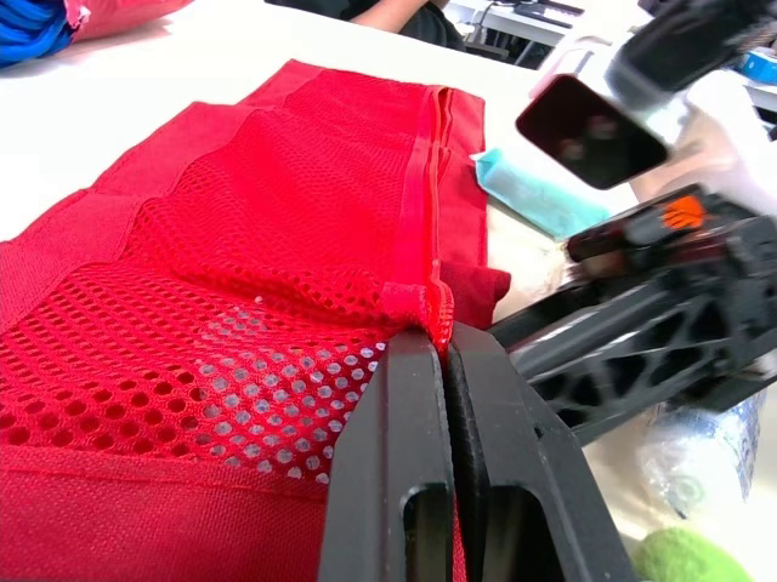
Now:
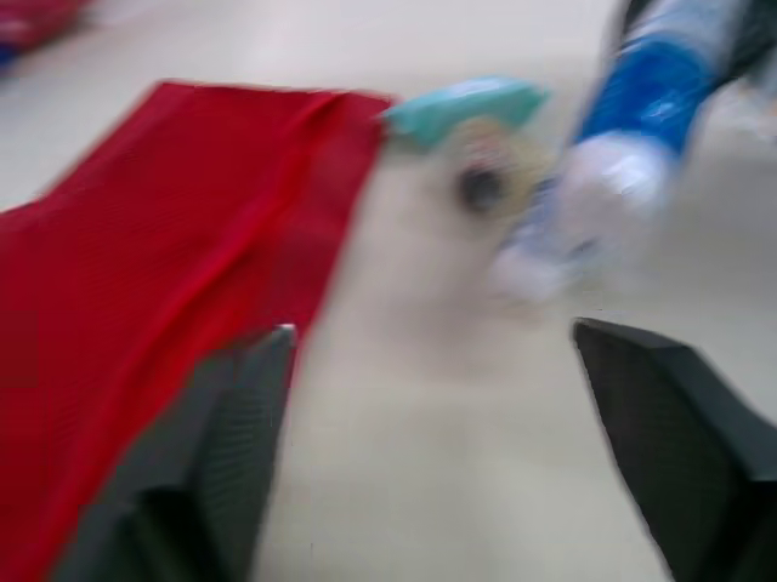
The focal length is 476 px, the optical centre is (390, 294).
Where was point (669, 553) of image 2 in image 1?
on the gripper
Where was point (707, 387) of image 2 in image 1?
on the gripper
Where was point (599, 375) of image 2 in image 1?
on the gripper
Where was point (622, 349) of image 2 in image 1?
on the gripper
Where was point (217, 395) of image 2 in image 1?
on the gripper
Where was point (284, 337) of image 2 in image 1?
on the gripper
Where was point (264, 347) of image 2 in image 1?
on the gripper
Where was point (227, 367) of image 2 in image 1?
on the gripper
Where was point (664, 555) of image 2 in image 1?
on the gripper
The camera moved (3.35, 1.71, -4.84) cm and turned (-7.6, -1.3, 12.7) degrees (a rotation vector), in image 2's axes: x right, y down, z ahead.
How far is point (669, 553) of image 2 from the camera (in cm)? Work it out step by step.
In image 1: it moves with the camera, so can't triangulate
Depth ≈ 7.1 cm
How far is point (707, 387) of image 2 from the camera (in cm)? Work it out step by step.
In image 1: it moves with the camera, so can't triangulate
Depth ≈ 6.7 cm
